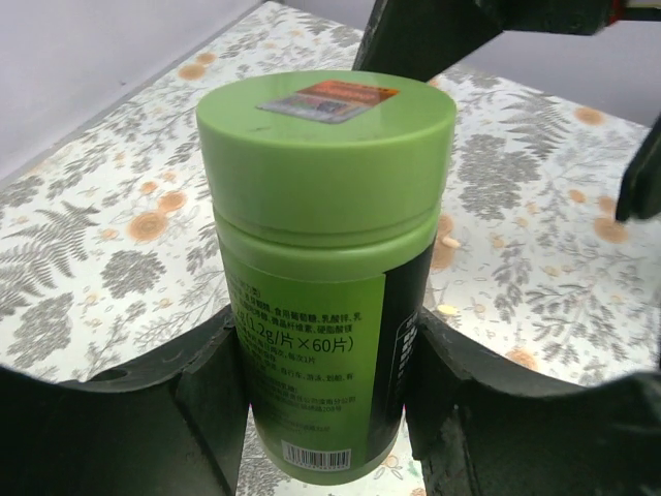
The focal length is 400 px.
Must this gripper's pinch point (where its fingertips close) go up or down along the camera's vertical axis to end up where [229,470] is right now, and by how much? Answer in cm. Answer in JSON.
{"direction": "down", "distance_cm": 3.8}

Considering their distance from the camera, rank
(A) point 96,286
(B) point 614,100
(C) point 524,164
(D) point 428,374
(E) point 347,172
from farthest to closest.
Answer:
1. (B) point 614,100
2. (C) point 524,164
3. (A) point 96,286
4. (D) point 428,374
5. (E) point 347,172

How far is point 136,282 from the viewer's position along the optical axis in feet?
1.330

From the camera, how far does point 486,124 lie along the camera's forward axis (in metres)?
0.567

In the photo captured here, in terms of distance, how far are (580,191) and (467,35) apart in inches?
17.39

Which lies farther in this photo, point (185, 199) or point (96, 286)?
point (185, 199)

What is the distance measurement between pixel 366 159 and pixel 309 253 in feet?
0.063

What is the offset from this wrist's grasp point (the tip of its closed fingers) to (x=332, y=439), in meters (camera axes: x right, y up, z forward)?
(0.002, -0.029, -0.047)

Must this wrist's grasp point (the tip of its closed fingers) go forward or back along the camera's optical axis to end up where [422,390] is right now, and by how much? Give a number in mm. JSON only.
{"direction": "back", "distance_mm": 45}

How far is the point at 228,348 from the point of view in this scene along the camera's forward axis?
0.334ft

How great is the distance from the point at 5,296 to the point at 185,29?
1.570ft

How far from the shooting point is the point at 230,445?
0.347 feet

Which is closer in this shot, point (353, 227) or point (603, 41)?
point (353, 227)

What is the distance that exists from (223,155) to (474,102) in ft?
2.005

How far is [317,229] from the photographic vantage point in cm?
6.7

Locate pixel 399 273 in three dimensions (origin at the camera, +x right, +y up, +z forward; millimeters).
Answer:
(13, -4, 78)

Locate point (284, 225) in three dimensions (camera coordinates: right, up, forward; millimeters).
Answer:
(-8, 4, 68)

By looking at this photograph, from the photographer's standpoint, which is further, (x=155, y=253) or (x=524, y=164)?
(x=524, y=164)

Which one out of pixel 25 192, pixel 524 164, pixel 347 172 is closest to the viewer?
pixel 347 172

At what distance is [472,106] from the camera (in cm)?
58.9

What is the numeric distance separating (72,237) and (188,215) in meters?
0.123

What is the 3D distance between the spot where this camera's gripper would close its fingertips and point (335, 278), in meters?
0.078

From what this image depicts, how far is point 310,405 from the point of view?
9.5cm

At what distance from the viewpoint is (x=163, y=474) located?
6.9cm

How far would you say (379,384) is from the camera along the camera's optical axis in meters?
0.096

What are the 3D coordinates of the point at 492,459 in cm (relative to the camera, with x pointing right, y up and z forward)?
(2.5, -3.3, 6.3)
